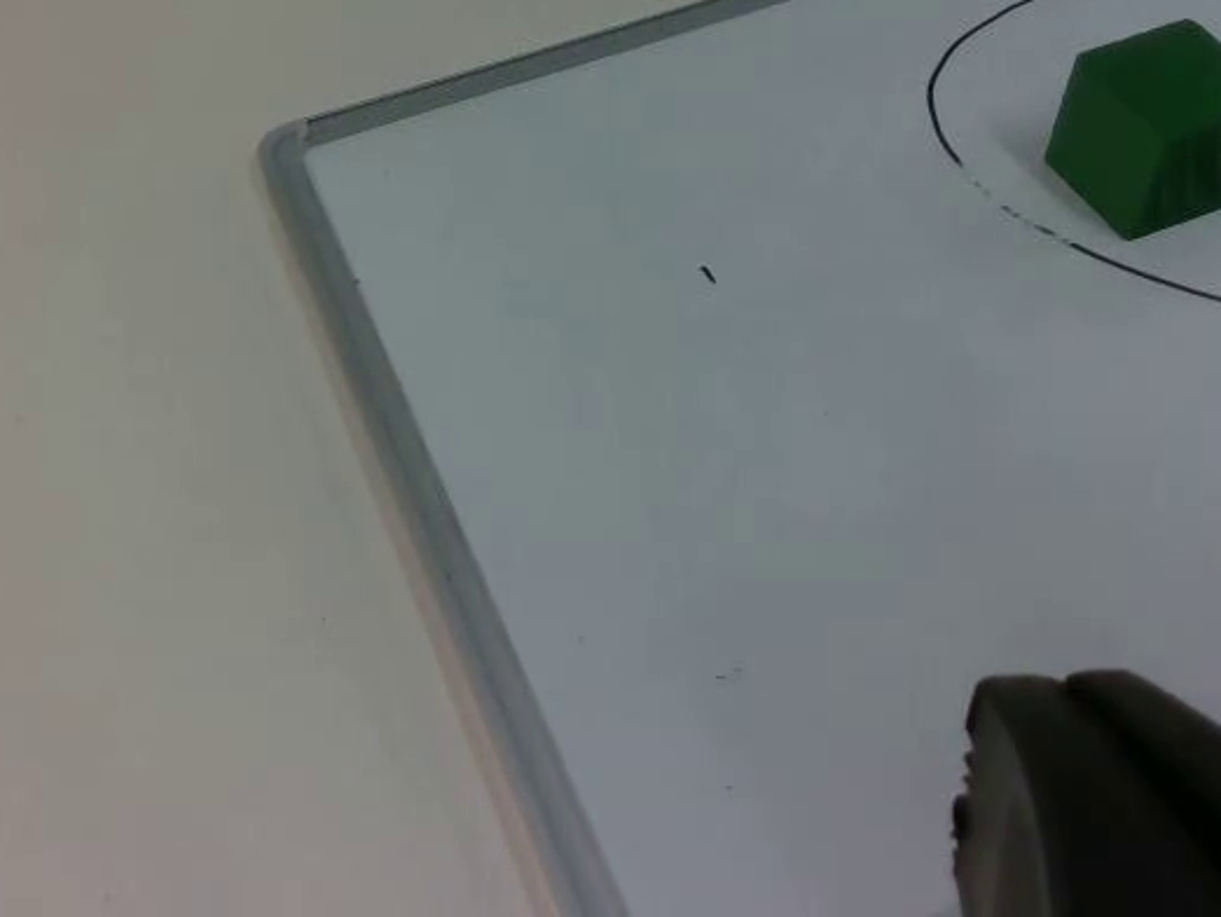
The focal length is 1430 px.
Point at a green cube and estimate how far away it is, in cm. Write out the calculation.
Location: (1147, 129)
Edge pixels: (1119, 41), (1179, 223)
Size in the image = √((1179 - 1119)² + (223 - 41)²) = 192 px
True size ≈ 6.8 cm
Depth = focal length × true size / size in the image = 1430 × 6.8 / 192 = 50.6 cm
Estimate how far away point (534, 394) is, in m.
0.49
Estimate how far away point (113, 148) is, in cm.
60.4
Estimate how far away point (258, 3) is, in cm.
66.5
